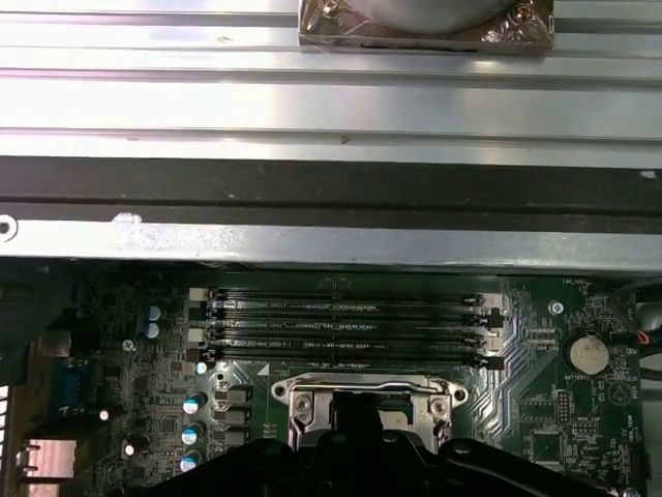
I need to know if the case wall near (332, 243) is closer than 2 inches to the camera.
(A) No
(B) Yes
A
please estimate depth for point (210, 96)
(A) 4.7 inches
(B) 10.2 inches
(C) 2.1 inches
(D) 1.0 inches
B
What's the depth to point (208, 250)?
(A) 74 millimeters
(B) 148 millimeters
A
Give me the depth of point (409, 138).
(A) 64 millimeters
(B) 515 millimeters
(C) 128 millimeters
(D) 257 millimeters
D
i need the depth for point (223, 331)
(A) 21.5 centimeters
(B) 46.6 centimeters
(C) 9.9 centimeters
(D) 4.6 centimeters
A
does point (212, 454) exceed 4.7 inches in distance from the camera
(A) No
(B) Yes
B
